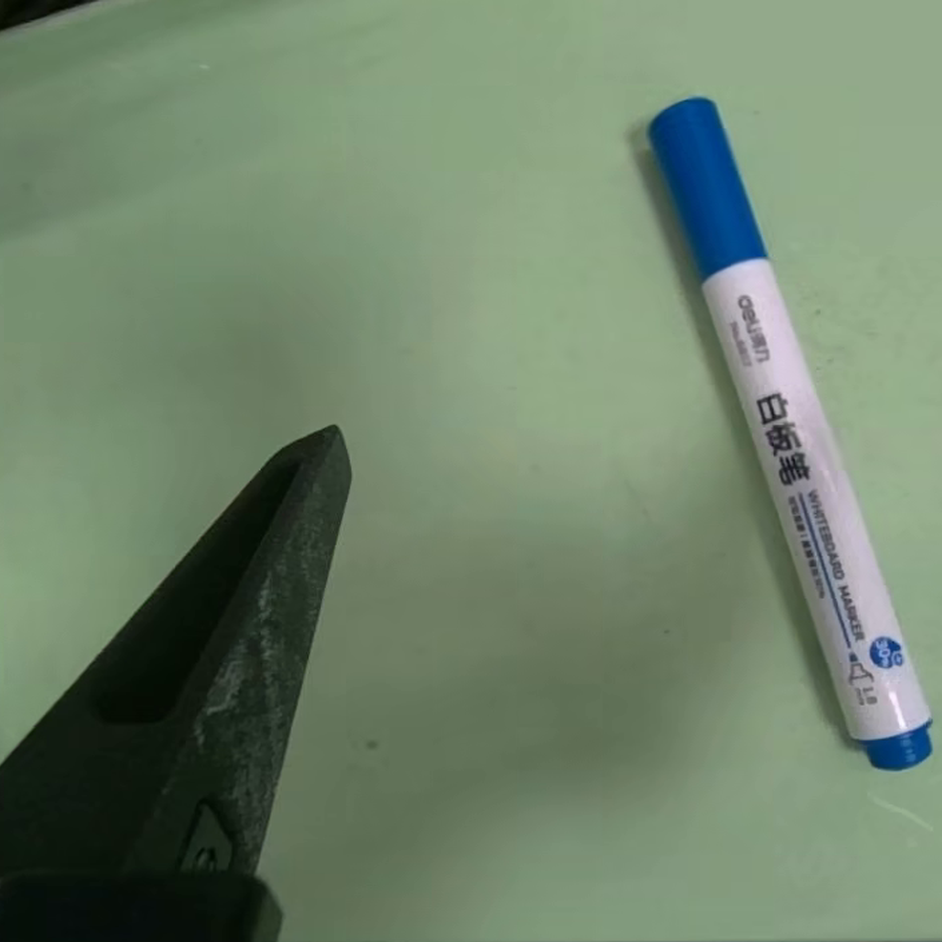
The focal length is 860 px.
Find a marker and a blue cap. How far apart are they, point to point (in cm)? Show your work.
Marker: pixel (849, 599), depth ≈ 16.8 cm
Blue cap: pixel (688, 138), depth ≈ 18.0 cm
Gap across the image ≈ 10.0 cm
Depth gap = 18.0 − 16.8 = 1.2 cm
Distance = √(gap across the image² + depth gap²) = √(10.0² + 1.2²) = 10.1 cm
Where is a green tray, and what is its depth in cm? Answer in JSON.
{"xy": [231, 222], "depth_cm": 20.1}
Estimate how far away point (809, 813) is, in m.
0.18
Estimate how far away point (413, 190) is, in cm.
19.9
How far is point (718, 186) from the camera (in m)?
0.18
